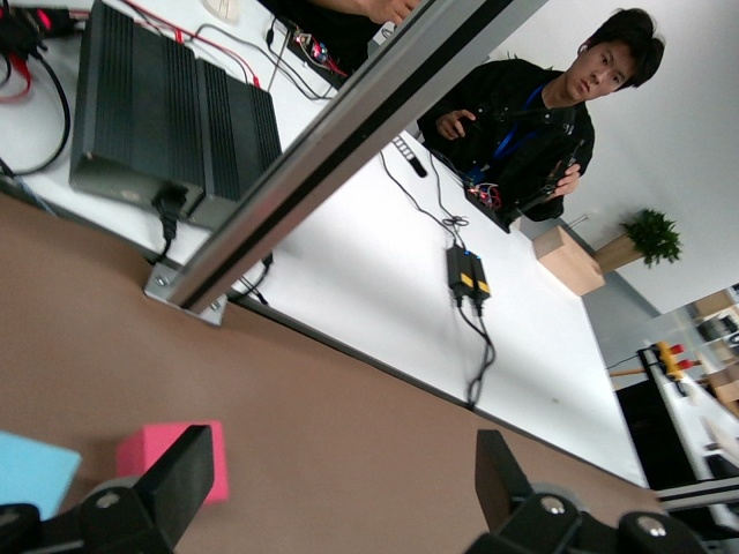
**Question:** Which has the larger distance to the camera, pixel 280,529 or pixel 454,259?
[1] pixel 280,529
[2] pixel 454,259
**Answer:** 2

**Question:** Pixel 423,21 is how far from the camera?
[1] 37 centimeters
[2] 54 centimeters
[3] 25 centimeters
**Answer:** 3

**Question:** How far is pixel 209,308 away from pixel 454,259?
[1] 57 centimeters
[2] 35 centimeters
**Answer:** 1

